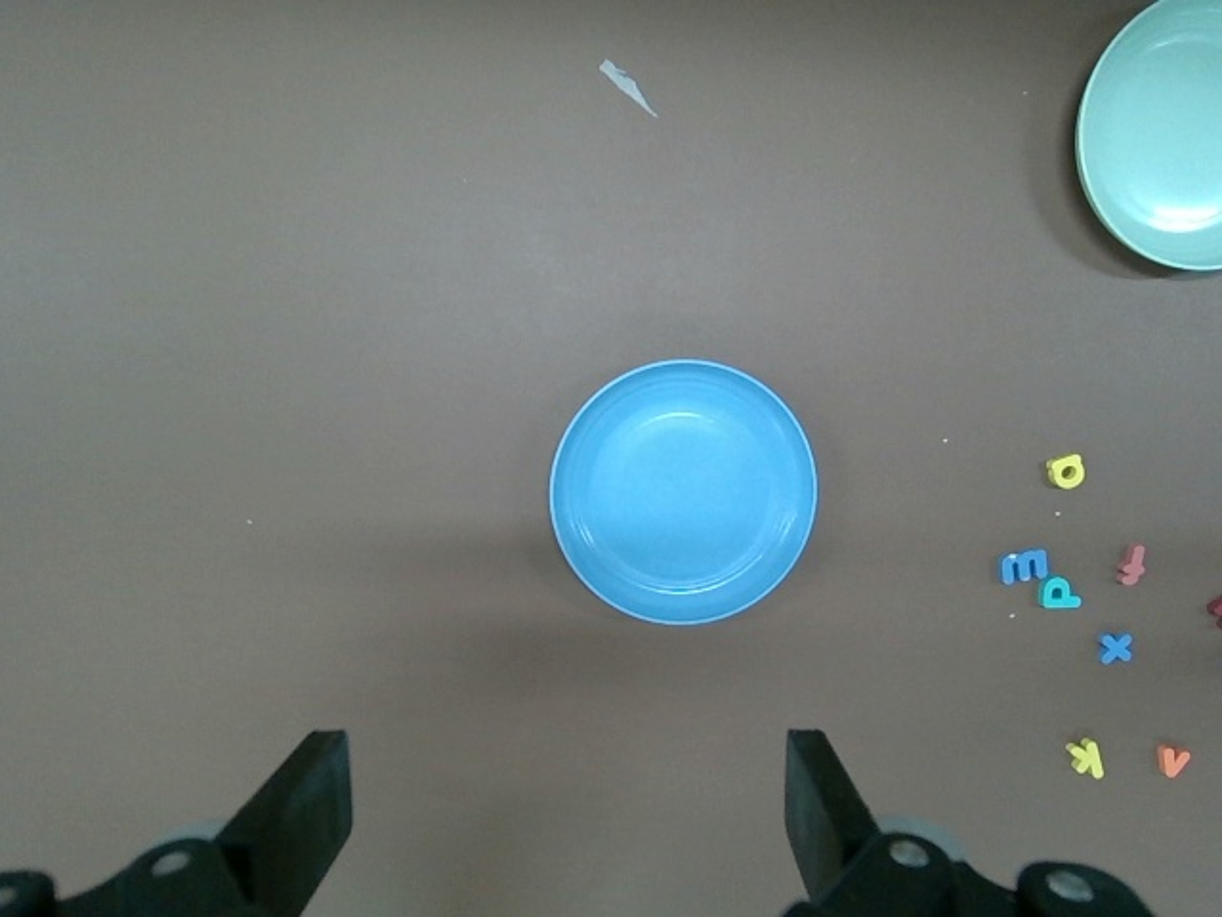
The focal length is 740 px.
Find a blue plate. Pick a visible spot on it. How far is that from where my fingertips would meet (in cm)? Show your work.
Where the fingertips would meet: pixel (570, 746), depth ≈ 16.4 cm
Blue plate: pixel (684, 482), depth ≈ 56.1 cm
Forward = object depth - fingertip depth = 56.1 - 16.4 = 39.7 cm
Right of the fingertips ≈ 6.1 cm
Down from the fingertips ≈ -5.1 cm
Straight-line distance = sqrt(forward^2 + right^2 + down^2) = sqrt(39.7^2 + 6.1^2 + (-5.1)^2) = 40.5 cm
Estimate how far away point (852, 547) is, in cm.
58.0
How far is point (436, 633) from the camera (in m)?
0.577
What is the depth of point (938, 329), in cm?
56.1
